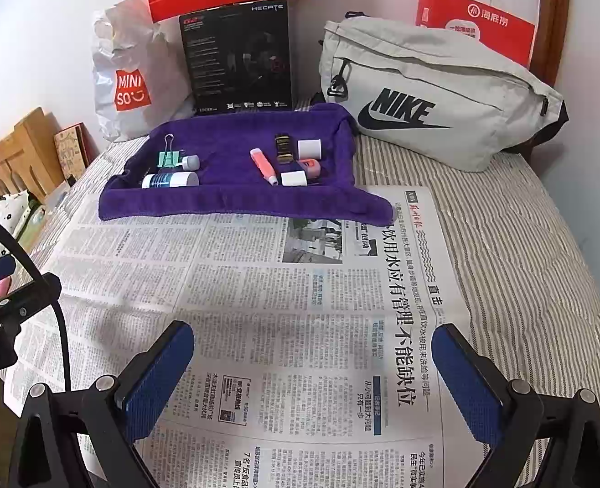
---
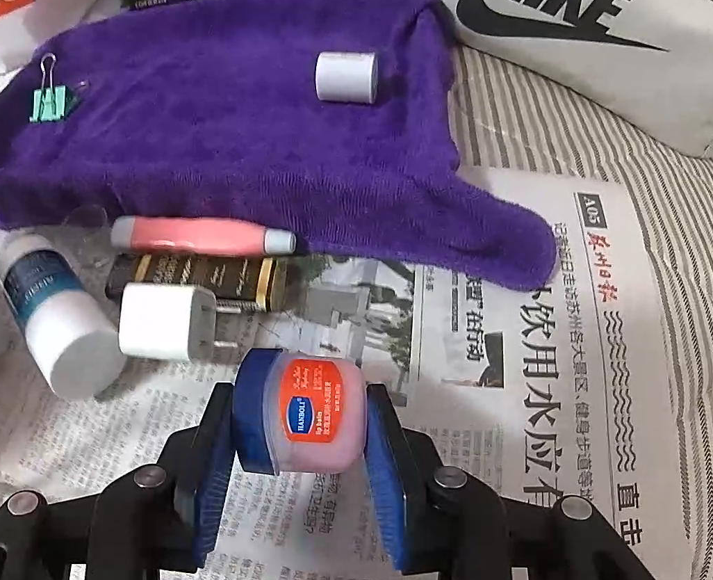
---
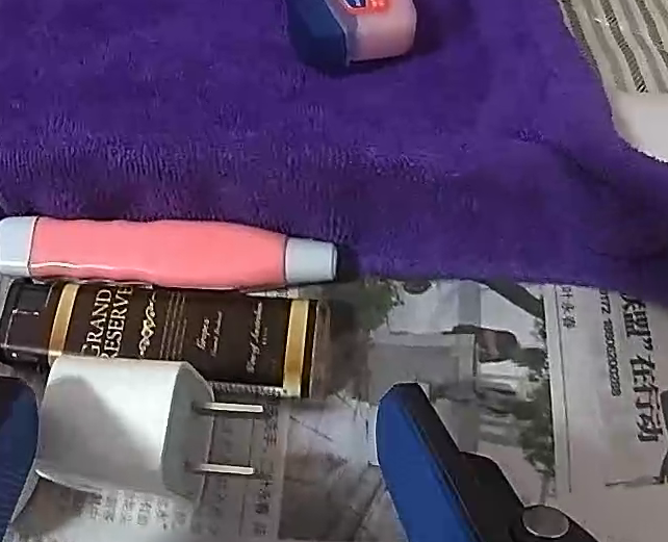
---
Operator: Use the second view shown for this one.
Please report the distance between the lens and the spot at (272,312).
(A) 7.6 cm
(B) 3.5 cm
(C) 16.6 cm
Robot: C
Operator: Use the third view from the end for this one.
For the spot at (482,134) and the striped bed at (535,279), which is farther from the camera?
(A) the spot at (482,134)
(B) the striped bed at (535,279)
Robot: A
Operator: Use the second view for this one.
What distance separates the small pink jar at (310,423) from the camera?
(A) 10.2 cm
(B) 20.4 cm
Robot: A
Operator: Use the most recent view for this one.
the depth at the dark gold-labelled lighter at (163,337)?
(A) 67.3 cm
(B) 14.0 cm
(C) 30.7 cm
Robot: B
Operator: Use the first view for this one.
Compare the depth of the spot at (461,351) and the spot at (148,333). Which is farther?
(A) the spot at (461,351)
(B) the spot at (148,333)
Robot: B
